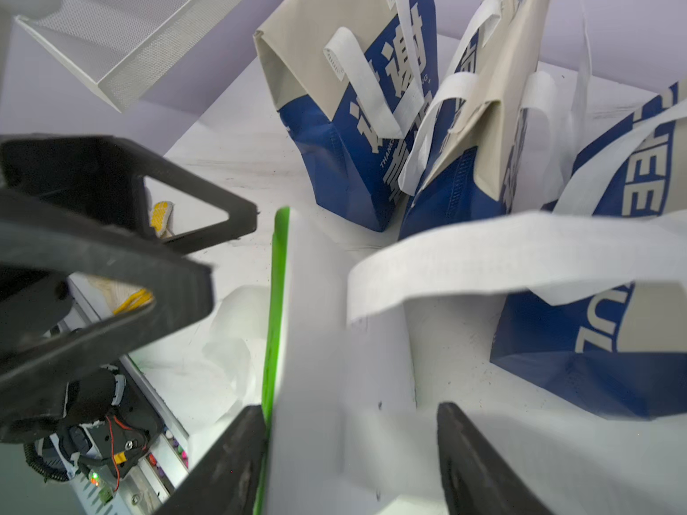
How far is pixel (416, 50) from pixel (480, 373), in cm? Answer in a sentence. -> Taking depth into account, pixel (416, 50) and pixel (480, 373) are 34.0 cm apart.
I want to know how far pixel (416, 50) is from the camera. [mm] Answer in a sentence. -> Looking through the camera, pixel (416, 50) is about 322 mm away.
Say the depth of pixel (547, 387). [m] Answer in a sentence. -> The camera is separated from pixel (547, 387) by 0.297 m.
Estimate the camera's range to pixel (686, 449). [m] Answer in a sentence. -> The range from the camera to pixel (686, 449) is 0.276 m.
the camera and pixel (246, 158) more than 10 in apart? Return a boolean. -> true
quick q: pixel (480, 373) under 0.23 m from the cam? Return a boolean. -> false
